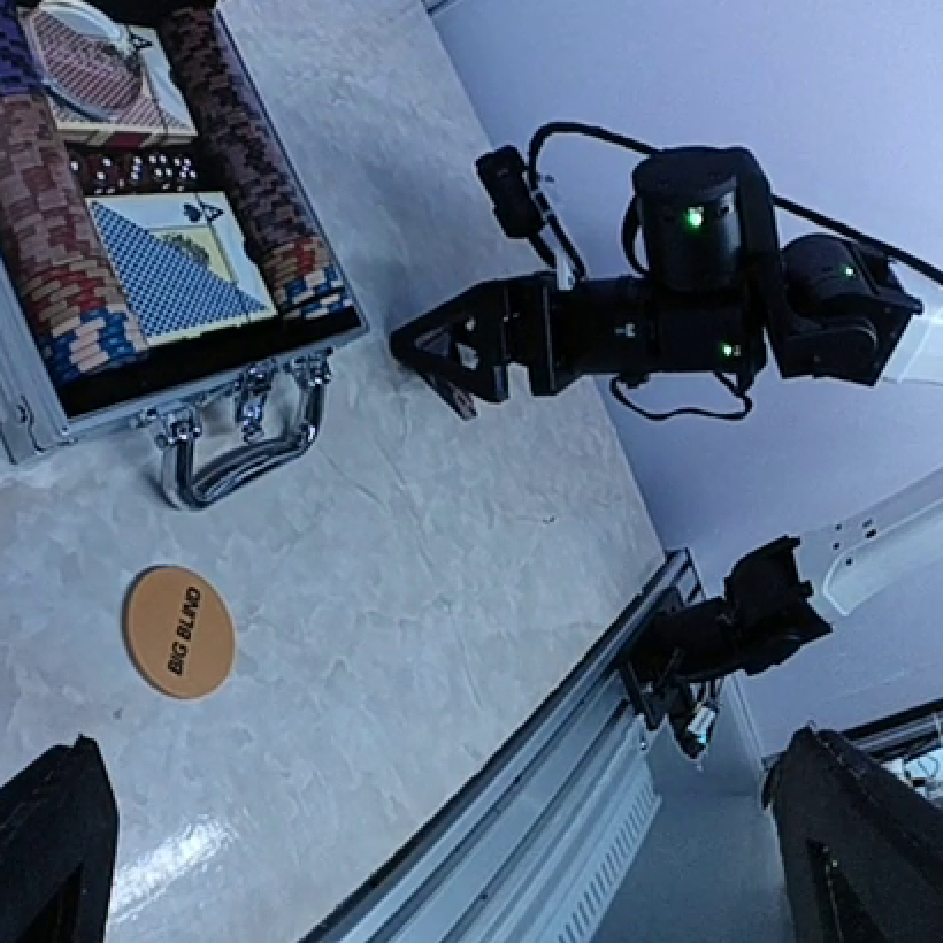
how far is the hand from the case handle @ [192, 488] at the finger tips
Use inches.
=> Around 8.8 inches.
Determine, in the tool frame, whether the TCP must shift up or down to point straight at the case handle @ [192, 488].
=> Down.
